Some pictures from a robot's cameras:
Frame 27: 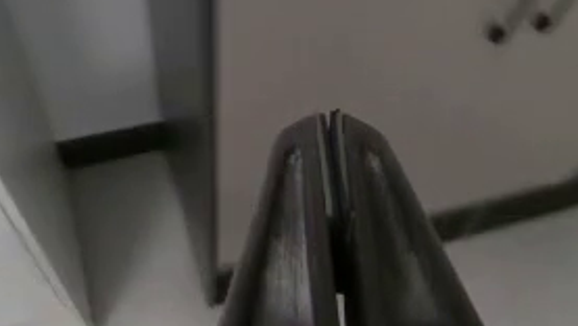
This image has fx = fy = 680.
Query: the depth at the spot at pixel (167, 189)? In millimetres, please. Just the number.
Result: 1190
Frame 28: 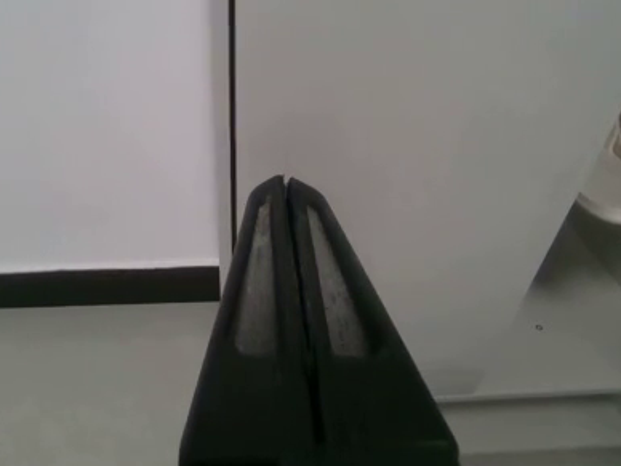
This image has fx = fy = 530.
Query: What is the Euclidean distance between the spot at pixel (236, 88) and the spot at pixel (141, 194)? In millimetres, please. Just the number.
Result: 409
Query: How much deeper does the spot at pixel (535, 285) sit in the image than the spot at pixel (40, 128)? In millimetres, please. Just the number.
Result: 116
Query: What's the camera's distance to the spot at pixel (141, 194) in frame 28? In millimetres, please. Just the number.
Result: 645
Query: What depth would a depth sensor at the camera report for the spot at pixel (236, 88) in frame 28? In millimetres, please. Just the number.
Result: 275
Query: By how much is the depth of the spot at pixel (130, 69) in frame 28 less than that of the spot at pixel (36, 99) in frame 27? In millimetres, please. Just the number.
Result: 457
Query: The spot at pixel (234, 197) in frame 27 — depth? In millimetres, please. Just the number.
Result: 766
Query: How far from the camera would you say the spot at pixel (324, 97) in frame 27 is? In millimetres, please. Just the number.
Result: 656
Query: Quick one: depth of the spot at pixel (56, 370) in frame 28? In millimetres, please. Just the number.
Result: 668
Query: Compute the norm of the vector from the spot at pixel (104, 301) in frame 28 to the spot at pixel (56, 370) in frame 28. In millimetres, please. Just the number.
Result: 116
